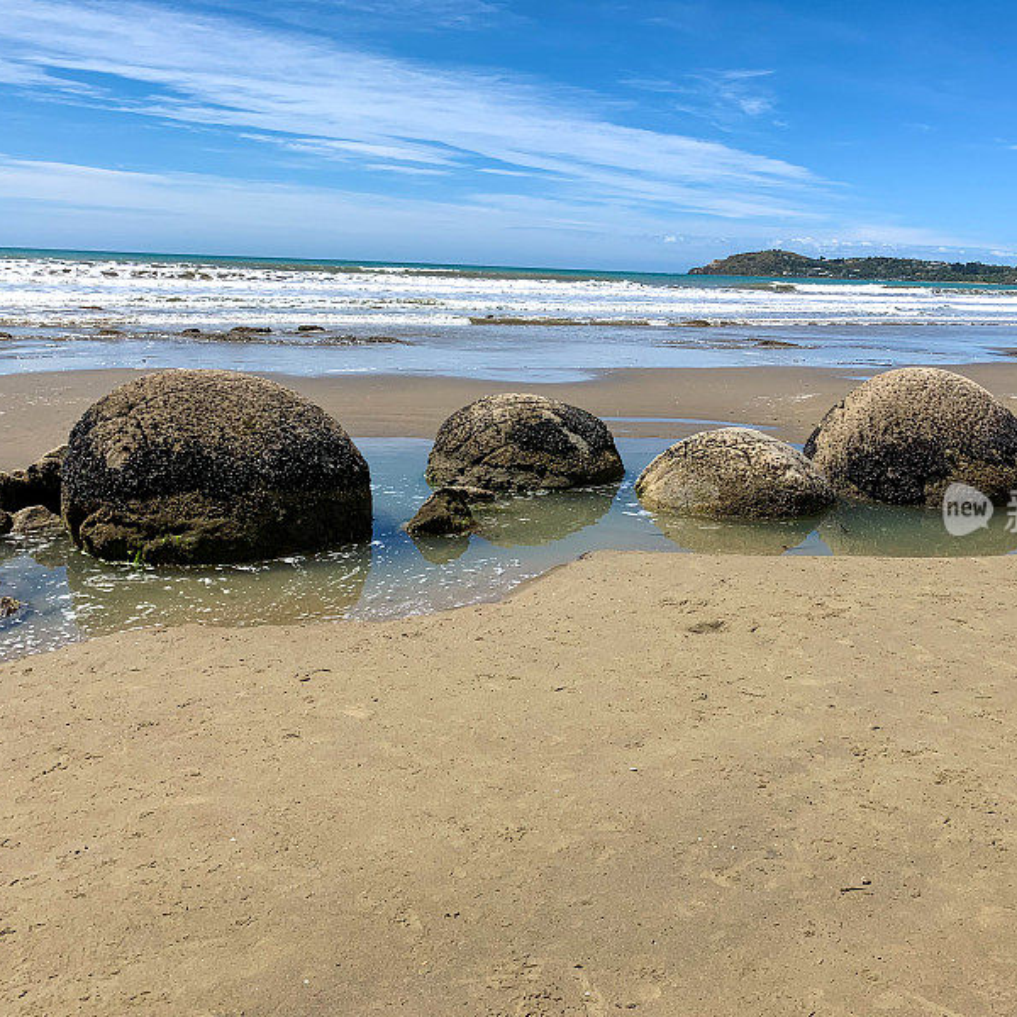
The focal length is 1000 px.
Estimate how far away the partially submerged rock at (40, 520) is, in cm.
707.4
